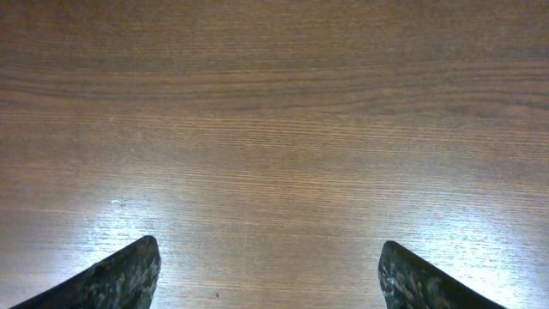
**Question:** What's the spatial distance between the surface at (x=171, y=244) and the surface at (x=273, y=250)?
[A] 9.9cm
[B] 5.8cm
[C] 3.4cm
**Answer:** A

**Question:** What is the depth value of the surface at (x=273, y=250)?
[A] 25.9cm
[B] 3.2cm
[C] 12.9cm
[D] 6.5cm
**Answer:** A

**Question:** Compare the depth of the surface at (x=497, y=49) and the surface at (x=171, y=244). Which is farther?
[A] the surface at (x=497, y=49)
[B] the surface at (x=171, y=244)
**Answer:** B

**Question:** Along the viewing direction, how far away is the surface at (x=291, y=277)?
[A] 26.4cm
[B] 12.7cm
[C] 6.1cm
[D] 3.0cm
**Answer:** A

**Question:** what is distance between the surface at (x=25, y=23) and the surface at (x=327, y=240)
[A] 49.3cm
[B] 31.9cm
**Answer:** B

